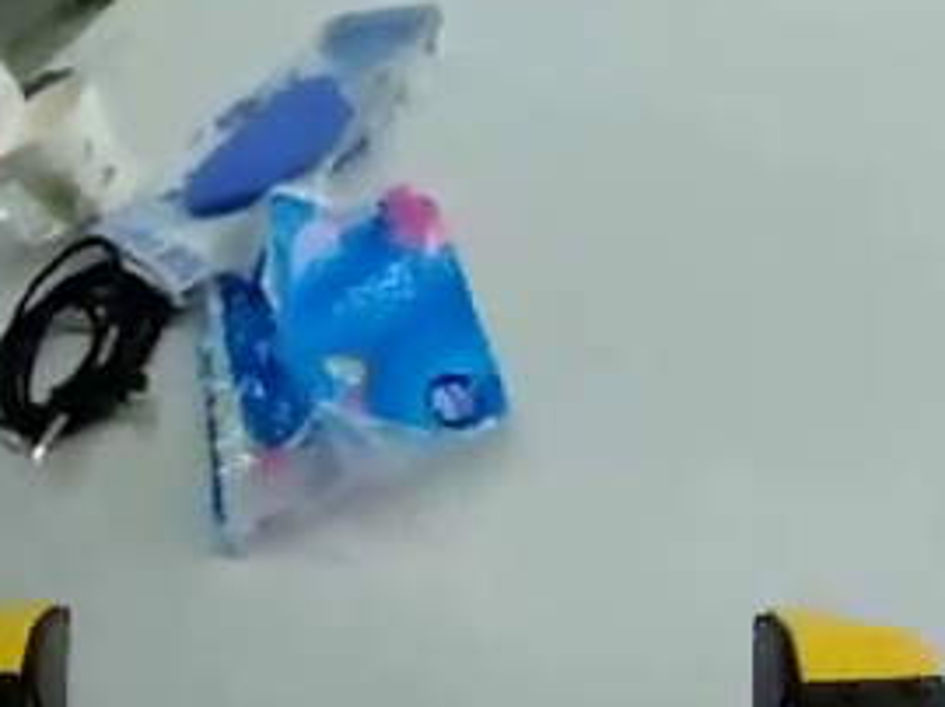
I'm about to grab the blue tissue pack at [348, 358]. How wide is it?
11.1 centimetres
Find the depth of the blue tissue pack at [348, 358].
26.0 centimetres
